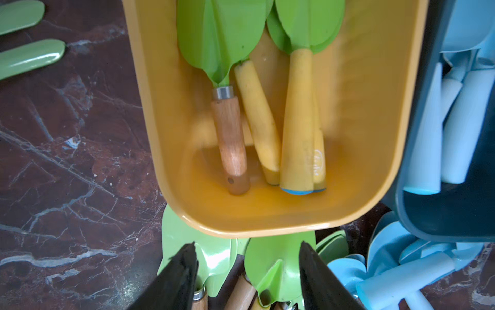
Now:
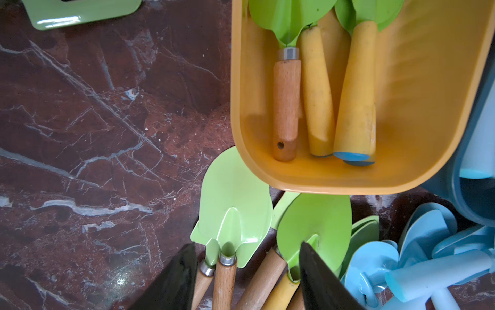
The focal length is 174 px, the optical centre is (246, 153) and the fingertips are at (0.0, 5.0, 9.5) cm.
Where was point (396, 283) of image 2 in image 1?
[365, 294]
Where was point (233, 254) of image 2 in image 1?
[202, 287]
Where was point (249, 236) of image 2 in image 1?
[215, 268]
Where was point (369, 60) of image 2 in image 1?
[305, 90]
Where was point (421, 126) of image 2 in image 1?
[366, 149]
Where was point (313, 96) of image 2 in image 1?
[256, 130]
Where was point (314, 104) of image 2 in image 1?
[258, 137]
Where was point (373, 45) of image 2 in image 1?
[309, 73]
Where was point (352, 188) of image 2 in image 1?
[302, 224]
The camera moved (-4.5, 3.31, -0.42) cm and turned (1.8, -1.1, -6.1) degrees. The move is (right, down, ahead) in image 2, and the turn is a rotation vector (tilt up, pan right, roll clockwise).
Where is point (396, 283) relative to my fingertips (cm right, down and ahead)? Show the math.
Same point in image 1: (365, 294)
Lens distortion: small
With the camera's turn undone = (365, 294) rotated by (-1.8, 1.1, 6.1) degrees = (357, 318)
Disparity in x = 357 - 396 = -39 px
Pixels from centre = 357 - 246 = 111 px
Depth = (focal length × move right - pixels from centre × move ahead) / disparity = (174 × (-4.5) - 111 × (-0.42)) / (-39) = (-783 - (-46.62)) / (-39) = -736.38 / (-39) = 18.9 cm
Right of the camera ≈ 16.4 cm
Down from the camera ≈ 13.3 cm
From the fingertips = (right, down, depth) - fingertips = (16.4, 13.3, 18.9) - (0.0, 5.0, 9.5) = (16.4, 8.3, 9.4) cm
Between the fingers? no
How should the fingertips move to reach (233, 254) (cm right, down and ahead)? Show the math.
Same point in image 1: (202, 287)
Lens distortion: small
With the camera's turn undone = (202, 287) rotated by (-1.8, 1.1, 6.1) degrees = (190, 290)
Disparity in x = 190 - 233 = -43 px
Pixels from centre = 190 - 246 = -56 px
Depth = (focal length × move right - pixels from centre × move ahead) / disparity = (174 × (-4.5) - (-56) × (-0.42)) / (-43) = (-783 - 23.52) / (-43) = -806.52 / (-43) = 18.8 cm
Right of the camera ≈ -1.4 cm
Down from the camera ≈ 10.3 cm
From the fingertips = (right, down, depth) - fingertips = (-1.4, 10.3, 18.8) - (0.0, 5.0, 9.5) = (-1.4, 5.3, 9.3) cm
Between the fingers? no
